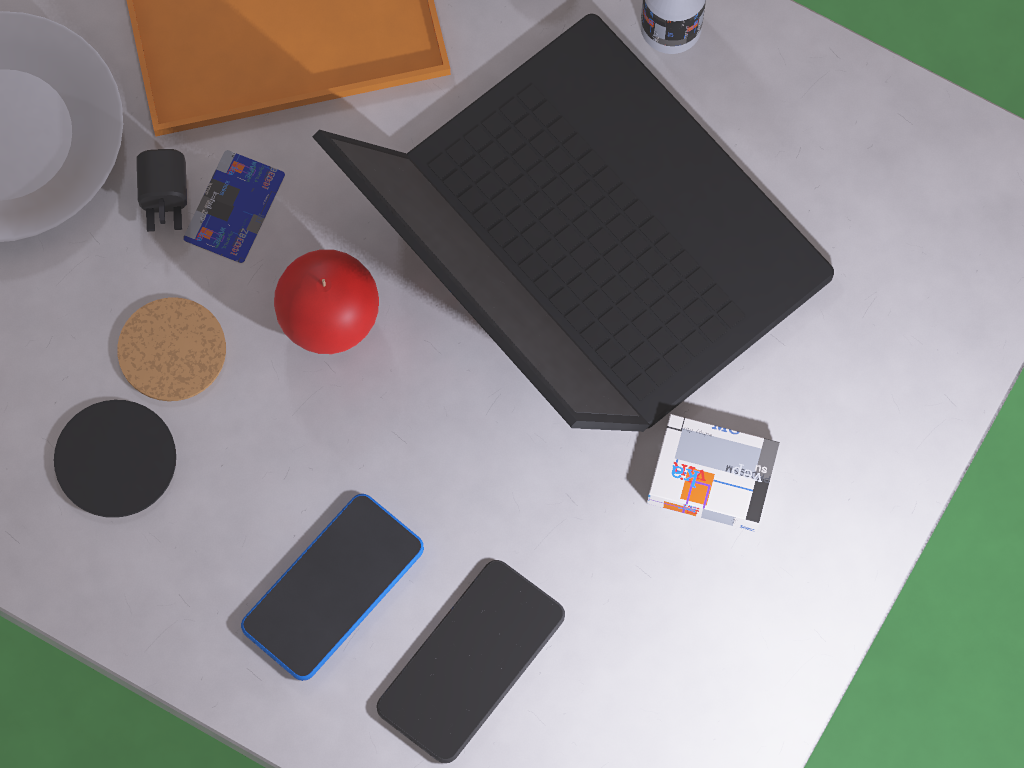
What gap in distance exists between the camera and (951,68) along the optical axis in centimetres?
339.2

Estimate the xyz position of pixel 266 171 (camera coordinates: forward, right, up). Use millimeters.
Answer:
(2566, -200, 173)

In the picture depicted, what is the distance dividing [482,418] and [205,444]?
0.22 meters

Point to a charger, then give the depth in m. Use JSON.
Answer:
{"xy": [161, 185], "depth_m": 2.520}

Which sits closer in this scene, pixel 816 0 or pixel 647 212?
pixel 647 212

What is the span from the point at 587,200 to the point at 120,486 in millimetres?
439

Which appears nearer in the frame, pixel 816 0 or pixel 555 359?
pixel 555 359

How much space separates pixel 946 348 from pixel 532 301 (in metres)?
0.33

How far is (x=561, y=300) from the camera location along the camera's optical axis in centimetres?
251.8

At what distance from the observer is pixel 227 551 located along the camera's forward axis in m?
2.46

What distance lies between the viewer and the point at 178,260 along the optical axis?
254.2cm

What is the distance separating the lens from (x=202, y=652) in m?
2.44

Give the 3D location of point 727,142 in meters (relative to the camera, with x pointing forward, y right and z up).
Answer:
(2.576, 0.176, 0.197)

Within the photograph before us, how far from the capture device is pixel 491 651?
95.71 inches

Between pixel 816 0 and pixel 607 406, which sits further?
pixel 816 0

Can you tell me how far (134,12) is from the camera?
259.8 cm

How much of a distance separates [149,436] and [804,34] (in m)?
0.63

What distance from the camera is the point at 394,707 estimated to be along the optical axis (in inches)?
95.14
